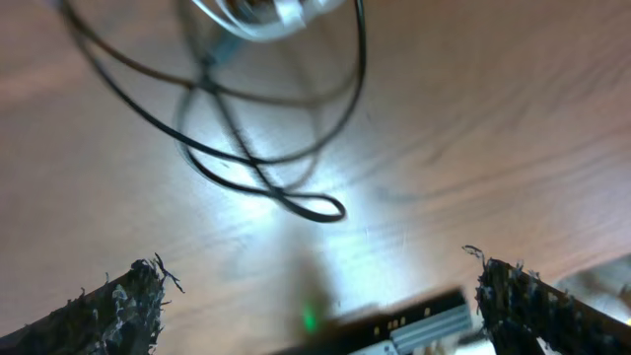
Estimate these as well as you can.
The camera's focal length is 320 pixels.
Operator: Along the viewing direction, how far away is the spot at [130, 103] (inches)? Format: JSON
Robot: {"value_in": 8.5}
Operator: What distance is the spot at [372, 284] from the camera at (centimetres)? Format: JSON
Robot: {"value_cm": 36.5}
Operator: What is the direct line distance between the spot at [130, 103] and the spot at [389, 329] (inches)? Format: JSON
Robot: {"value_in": 14.4}
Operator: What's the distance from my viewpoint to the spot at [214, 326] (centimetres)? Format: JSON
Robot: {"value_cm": 36.6}
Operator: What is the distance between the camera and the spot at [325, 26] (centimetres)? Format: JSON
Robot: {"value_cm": 20.9}
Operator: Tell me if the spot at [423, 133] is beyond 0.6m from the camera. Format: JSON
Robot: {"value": false}
